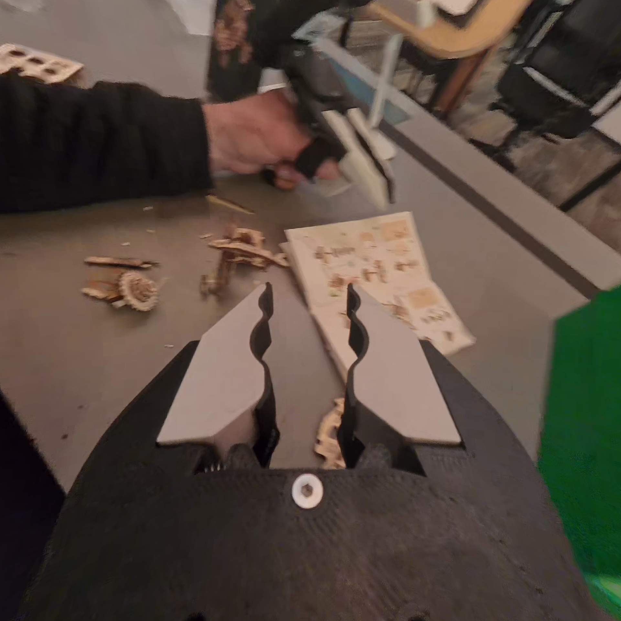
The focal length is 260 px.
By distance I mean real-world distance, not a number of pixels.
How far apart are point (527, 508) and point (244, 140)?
0.310 meters

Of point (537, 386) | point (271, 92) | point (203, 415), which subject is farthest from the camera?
point (537, 386)

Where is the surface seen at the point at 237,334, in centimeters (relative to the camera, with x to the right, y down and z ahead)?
(-2.6, 0.9, 9.4)

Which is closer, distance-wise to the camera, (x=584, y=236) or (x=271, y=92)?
(x=271, y=92)

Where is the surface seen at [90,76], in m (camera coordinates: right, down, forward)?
(-0.291, -0.310, 0.346)

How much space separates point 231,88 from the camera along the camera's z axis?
13.48 inches

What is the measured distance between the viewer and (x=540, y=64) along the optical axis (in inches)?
57.90

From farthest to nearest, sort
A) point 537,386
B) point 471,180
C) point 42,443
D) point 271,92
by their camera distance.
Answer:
point 471,180, point 537,386, point 271,92, point 42,443

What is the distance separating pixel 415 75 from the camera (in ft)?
6.890

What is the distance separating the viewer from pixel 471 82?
2.006m

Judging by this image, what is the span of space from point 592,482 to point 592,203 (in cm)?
309.8

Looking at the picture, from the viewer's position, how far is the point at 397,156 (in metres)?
0.444

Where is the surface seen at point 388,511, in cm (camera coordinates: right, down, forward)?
(1.4, 3.6, 4.7)

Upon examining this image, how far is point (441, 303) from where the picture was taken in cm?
30.5

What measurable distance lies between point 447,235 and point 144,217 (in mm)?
381

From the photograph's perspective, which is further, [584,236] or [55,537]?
[584,236]

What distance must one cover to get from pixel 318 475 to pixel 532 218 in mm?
592

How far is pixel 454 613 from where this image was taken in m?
0.037

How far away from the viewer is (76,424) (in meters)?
0.177

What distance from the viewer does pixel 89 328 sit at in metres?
0.207

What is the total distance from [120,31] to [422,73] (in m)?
1.807

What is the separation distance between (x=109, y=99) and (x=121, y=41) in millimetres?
321

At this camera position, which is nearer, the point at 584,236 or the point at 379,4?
the point at 379,4
